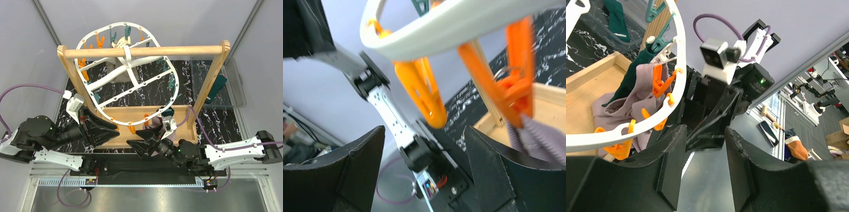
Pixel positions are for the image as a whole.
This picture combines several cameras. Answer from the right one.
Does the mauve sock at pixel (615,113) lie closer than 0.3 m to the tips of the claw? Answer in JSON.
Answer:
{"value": false}
